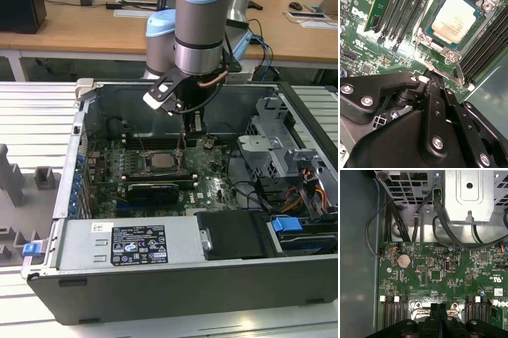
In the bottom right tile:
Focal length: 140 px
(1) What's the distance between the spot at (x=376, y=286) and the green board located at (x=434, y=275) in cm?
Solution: approximately 9.0 cm
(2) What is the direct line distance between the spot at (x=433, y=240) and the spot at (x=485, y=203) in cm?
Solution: approximately 11.0 cm
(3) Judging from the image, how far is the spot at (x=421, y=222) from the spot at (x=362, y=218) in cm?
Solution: approximately 9.5 cm
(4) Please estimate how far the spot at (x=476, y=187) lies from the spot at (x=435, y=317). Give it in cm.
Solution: approximately 12.8 cm
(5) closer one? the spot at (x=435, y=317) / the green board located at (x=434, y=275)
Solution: the spot at (x=435, y=317)
